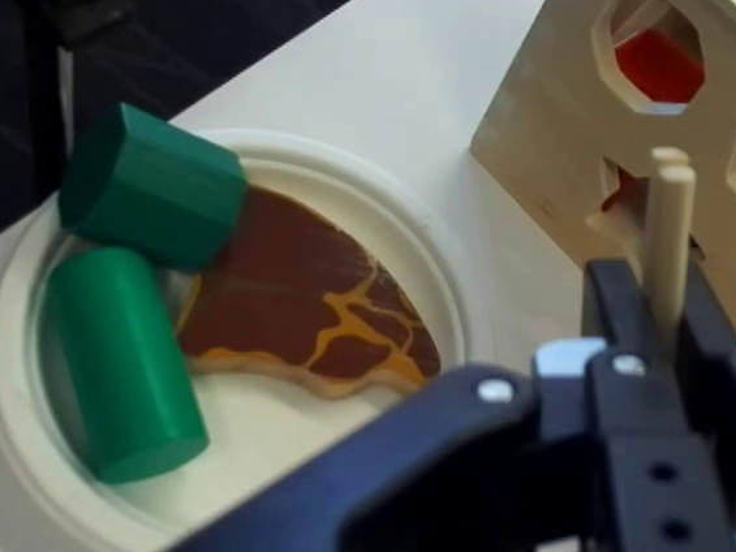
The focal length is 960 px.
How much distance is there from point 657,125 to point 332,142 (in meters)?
0.12

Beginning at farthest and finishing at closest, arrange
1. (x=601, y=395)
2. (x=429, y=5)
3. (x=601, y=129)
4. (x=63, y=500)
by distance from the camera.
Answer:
(x=429, y=5)
(x=601, y=129)
(x=63, y=500)
(x=601, y=395)

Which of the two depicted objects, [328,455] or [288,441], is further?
[288,441]

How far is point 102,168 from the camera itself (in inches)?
11.06

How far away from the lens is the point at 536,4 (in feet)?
1.44

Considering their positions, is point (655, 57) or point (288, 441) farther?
point (655, 57)

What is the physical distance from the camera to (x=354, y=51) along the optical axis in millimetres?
392

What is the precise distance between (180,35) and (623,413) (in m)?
1.47

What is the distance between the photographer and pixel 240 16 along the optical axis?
60.43 inches

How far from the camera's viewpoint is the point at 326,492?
0.10 m

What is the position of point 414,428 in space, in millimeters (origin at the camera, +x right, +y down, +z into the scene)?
(6, 18, 114)

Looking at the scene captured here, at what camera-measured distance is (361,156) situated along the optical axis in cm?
36.5

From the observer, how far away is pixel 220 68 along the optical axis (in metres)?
1.48

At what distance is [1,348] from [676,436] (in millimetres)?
218

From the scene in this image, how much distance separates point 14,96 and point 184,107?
226mm

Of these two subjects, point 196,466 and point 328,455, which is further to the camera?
point 196,466

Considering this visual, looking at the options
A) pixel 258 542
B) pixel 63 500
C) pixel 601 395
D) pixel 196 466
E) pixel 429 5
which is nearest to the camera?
pixel 258 542

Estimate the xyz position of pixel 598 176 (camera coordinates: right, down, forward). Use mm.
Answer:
(83, -36, 337)

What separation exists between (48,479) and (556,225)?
0.661 feet

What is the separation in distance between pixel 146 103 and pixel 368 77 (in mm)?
1089

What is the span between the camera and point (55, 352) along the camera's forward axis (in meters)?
0.29

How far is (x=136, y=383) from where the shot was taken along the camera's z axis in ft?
0.89

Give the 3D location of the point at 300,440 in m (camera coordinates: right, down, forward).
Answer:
(-0.020, 0.050, 0.301)
